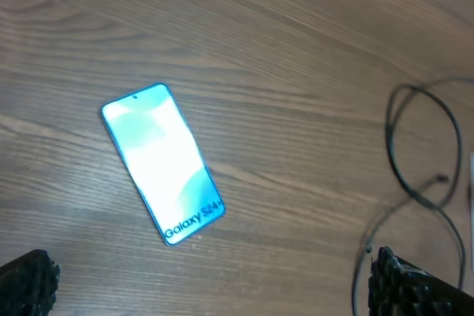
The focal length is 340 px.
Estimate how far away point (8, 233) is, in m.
0.288
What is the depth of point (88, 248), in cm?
31.4
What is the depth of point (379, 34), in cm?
52.6
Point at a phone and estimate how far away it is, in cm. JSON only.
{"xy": [144, 118], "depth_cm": 34.3}
